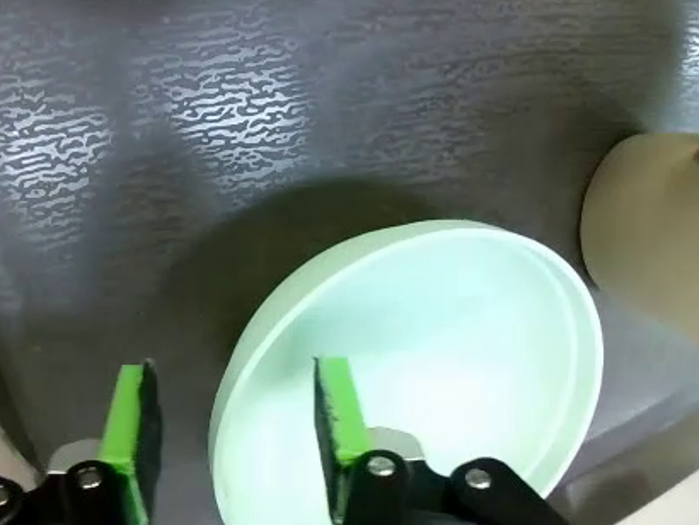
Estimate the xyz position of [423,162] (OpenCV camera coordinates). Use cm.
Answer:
(2.3, -3.1, 19.0)

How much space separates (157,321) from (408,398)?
0.08 m

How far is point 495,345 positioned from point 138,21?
137 mm

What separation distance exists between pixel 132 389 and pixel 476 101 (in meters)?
0.13

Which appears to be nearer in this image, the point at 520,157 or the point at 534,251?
the point at 534,251

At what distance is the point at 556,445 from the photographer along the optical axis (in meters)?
0.18

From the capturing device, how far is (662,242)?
7.05 inches

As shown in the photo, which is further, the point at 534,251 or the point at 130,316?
the point at 130,316

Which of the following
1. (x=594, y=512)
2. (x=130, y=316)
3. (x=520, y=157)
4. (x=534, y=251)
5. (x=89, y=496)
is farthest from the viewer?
(x=594, y=512)

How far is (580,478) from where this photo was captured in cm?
27.2

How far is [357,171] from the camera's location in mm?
183

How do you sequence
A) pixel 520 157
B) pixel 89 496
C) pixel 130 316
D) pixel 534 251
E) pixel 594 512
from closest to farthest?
pixel 89 496
pixel 534 251
pixel 130 316
pixel 520 157
pixel 594 512

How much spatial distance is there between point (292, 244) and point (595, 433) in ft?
0.58

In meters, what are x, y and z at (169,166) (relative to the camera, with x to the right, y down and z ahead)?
(-0.049, -0.026, 0.163)

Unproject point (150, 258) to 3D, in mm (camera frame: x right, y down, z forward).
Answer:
(-56, -1, 169)

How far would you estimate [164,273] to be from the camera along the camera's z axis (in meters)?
0.17

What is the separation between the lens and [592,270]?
0.22 meters

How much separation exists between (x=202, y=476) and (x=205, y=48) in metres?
0.14

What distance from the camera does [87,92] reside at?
14.9 centimetres

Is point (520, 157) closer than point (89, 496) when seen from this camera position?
No

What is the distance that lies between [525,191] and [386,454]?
126 millimetres

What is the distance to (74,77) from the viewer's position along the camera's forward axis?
0.15 m

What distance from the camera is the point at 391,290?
0.17m
